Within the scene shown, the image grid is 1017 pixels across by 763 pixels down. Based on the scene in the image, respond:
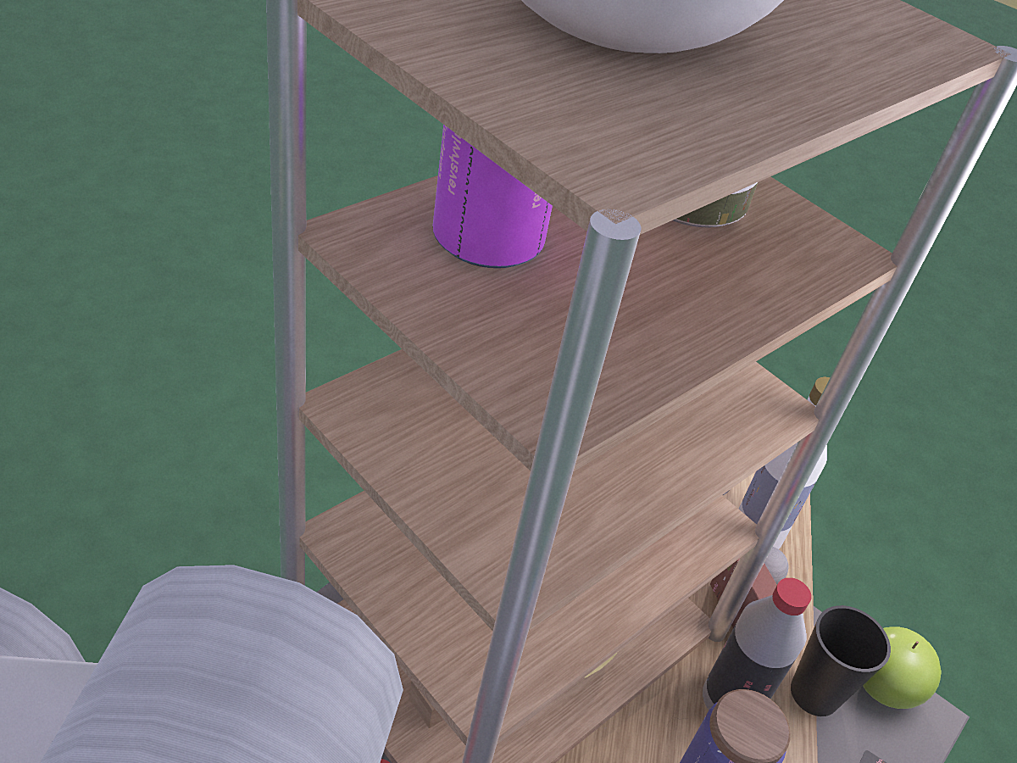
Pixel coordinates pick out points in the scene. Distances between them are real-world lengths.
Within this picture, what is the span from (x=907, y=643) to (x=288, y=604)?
2.668 ft

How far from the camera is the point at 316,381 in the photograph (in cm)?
228.3

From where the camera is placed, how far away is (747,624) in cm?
89.3

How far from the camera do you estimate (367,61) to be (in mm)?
506

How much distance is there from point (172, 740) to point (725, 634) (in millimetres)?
818

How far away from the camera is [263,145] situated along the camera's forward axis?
9.665 feet

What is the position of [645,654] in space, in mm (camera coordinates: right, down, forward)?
(135, 269, 998)

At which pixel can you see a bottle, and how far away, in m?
(761, 643), 0.882 m

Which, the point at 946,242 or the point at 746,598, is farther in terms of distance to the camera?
the point at 946,242

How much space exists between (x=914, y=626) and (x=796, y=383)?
694mm

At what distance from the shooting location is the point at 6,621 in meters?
0.422

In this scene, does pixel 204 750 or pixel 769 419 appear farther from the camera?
pixel 769 419

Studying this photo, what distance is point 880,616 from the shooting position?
6.664 ft

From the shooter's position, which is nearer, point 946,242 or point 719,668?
point 719,668

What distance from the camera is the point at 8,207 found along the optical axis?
257.7cm

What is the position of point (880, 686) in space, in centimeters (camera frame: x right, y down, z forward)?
(35.8, 29.4, 97.4)

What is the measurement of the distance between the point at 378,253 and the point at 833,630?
0.616 meters

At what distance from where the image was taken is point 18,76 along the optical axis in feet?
9.929
